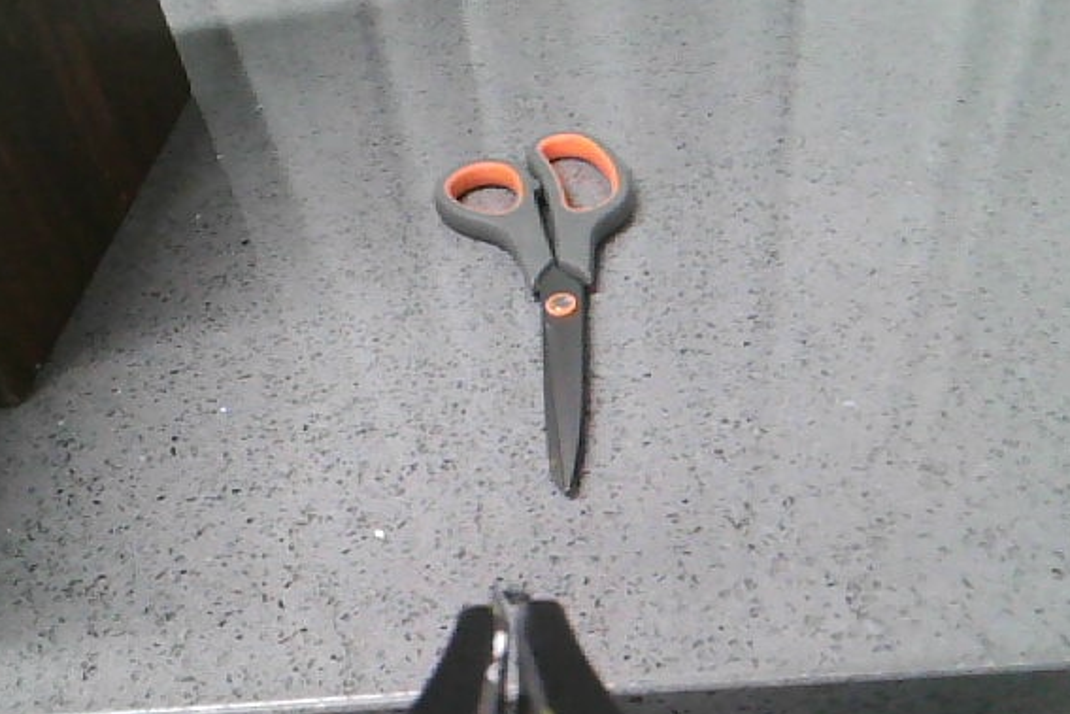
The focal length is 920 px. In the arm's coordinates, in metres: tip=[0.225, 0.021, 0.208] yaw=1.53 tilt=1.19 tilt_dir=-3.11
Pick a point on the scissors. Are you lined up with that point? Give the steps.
Scissors: at (551, 235)
Spot straight below the gripper: below the picture
Gap right in the picture ≈ 0.004 m
Gap up in the picture ≈ 0.246 m
Picture right, in the arm's axes = (cos(yaw), sin(yaw)) = (cos(1.53), sin(1.53)) = (0.041, 0.999)
Picture up, in the arm's axes = (-sin(yaw), cos(yaw)) = (-0.999, 0.041)
Move = gap right × picture right + gap up × picture up = 0.004 × (0.041, 0.999) + 0.246 × (-0.999, 0.041) = (-0.246, 0.014) m
New position = tip + move = (0.225, 0.021) + (-0.246, 0.014) = (-0.021, 0.035) m
Distance to move = √((-0.246)² + 0.014²) = 0.246 m
Lined up (within 0.02 m)? 0.246 ≥ 0.02, so no
